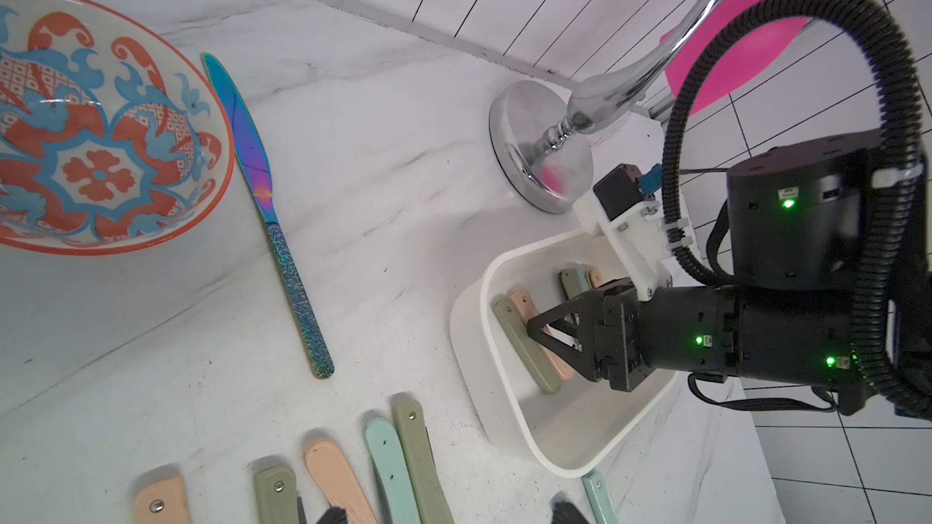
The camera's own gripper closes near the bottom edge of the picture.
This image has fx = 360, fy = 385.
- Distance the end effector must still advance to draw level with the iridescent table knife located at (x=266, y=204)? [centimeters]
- around 19.1 centimeters
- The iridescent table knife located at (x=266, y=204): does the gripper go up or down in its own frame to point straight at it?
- up
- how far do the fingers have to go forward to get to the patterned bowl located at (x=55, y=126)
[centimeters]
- around 14.9 centimeters
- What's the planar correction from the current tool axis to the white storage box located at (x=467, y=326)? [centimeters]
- 2.3 centimeters right, 4.1 centimeters down
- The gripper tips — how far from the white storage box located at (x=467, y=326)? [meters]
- around 0.181 meters
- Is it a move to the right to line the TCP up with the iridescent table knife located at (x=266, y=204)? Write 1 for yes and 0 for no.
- 0
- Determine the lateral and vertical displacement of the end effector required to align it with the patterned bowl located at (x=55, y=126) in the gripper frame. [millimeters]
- 200 millimeters left, 86 millimeters up
